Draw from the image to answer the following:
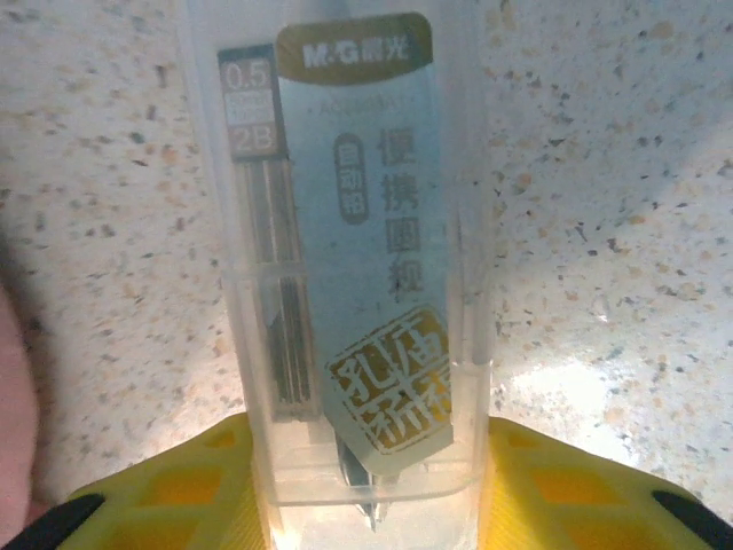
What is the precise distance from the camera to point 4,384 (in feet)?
0.37

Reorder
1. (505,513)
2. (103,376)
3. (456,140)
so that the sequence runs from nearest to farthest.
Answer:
1. (505,513)
2. (456,140)
3. (103,376)

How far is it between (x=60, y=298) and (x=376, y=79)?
10.5 cm

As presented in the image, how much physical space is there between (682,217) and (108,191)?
136 mm

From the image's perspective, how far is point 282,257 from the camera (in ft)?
0.22

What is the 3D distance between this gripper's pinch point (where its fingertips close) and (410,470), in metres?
0.02

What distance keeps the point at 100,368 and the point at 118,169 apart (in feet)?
0.18

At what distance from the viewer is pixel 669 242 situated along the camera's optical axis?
103 mm

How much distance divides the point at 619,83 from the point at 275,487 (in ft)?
0.35

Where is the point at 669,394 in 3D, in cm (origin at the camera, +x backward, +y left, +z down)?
(-11.2, -7.6, 2.9)

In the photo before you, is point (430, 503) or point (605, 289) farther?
point (605, 289)

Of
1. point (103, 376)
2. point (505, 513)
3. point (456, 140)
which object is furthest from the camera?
point (103, 376)

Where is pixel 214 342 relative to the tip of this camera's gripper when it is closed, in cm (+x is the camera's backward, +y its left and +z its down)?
(-2.4, 4.2, -1.8)

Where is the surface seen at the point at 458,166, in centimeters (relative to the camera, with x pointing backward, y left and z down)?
(-9.8, -2.0, -2.5)

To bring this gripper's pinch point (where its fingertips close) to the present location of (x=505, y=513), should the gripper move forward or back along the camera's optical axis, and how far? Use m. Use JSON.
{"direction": "back", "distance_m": 0.029}

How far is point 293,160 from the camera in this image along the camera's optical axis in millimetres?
64

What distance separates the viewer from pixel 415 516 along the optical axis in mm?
80

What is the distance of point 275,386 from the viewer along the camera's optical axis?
74 millimetres

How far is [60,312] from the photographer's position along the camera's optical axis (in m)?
0.12

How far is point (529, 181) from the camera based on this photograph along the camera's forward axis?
0.335 feet

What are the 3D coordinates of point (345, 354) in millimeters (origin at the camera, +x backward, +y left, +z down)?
(-71, 4, 12)

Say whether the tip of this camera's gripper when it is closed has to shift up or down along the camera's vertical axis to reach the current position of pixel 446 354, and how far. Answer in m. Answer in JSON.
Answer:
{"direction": "up", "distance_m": 0.023}

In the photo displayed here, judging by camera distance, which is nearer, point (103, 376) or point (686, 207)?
point (686, 207)

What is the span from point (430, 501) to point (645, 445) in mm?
72

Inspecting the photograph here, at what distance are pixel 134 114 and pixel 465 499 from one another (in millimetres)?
109

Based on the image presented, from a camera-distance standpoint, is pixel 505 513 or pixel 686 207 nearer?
pixel 505 513

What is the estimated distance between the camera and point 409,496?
0.257 ft
